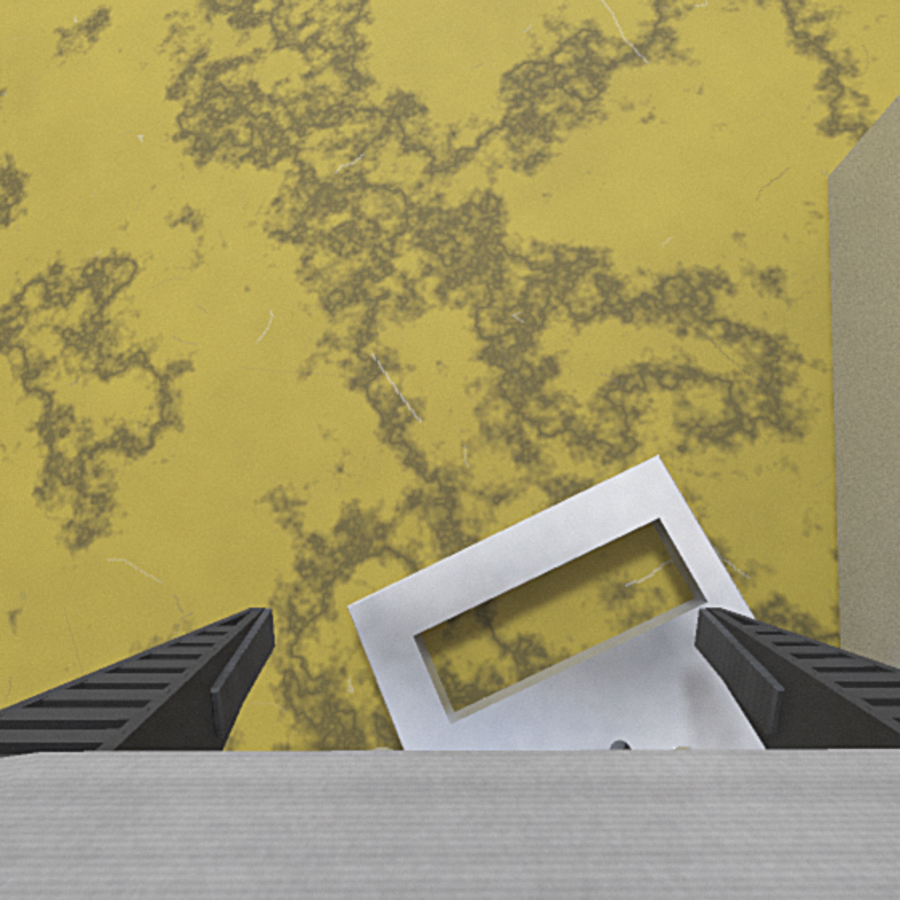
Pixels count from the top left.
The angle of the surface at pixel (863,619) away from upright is 0 deg.
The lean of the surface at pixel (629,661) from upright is 90 deg.
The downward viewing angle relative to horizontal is 77 deg.
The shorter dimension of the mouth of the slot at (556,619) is 1.0 inches.
